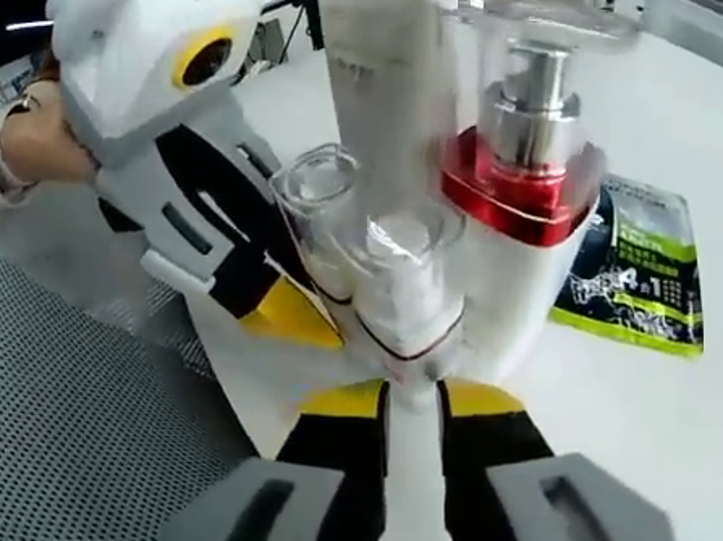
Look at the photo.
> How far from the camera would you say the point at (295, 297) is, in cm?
Roughly 14.7 cm.
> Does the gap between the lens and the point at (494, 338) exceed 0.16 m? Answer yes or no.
No.
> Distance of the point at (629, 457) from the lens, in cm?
Roughly 11.5 cm.
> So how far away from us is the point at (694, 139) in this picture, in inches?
Roughly 9.2 in.
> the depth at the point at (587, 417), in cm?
Roughly 13.6 cm.
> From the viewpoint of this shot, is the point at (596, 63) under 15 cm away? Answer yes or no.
No.
